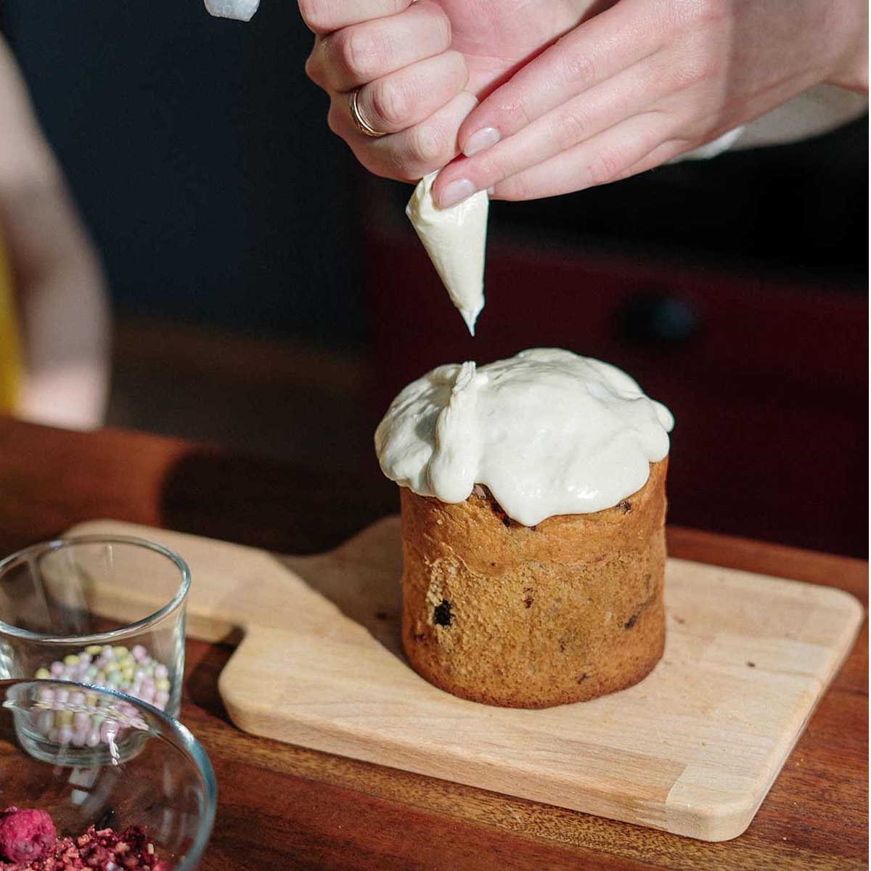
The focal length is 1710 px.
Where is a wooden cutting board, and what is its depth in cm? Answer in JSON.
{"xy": [534, 755], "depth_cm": 63.6}
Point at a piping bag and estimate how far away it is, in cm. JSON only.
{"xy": [454, 244], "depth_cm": 66.4}
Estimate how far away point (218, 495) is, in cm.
83.4
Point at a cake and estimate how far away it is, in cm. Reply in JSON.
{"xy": [530, 526], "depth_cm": 64.3}
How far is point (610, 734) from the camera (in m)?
0.652
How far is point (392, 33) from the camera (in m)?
0.627
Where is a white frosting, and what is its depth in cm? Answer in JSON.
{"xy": [524, 435], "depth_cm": 64.3}
